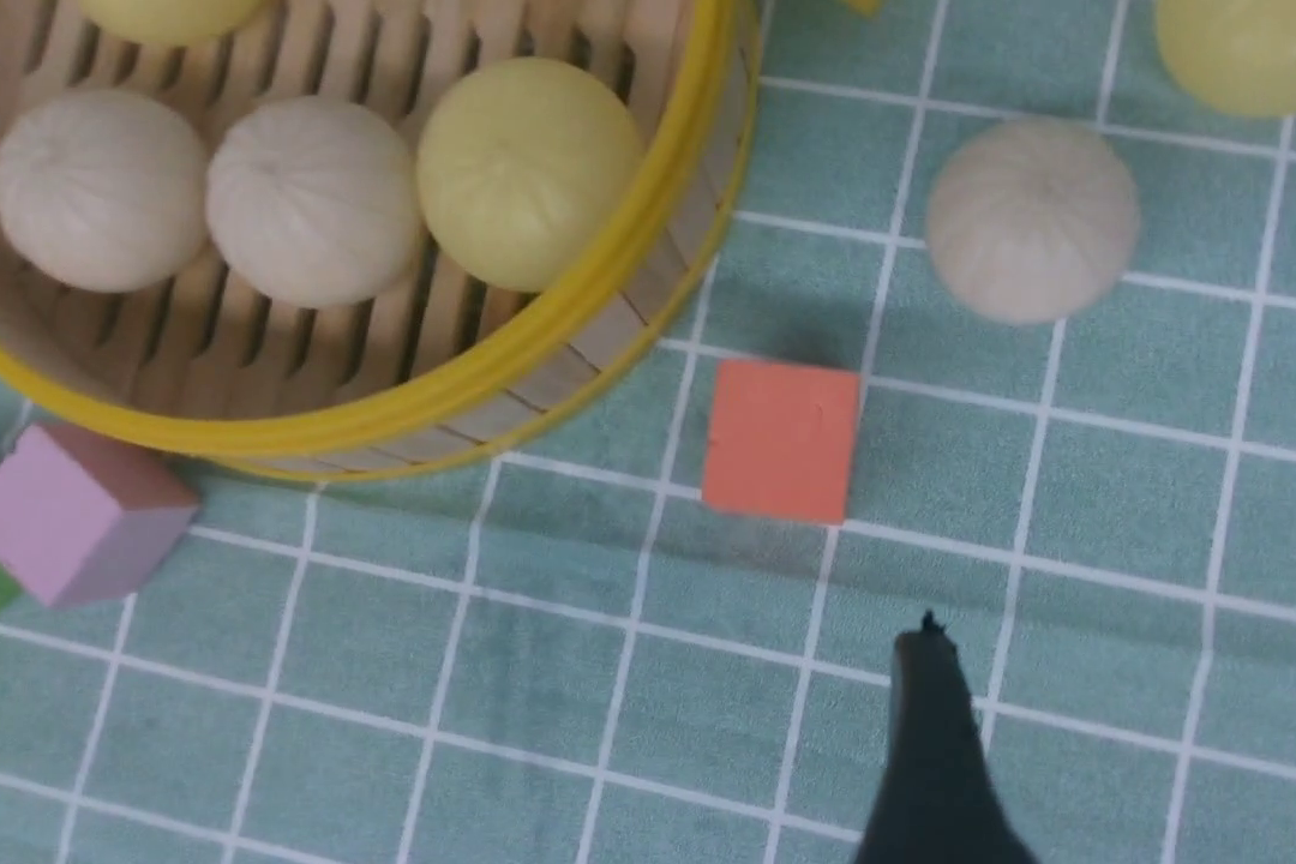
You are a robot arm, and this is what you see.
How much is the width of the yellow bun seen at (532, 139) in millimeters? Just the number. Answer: 48
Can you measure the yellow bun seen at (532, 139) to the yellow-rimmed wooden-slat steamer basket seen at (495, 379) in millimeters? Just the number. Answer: 55
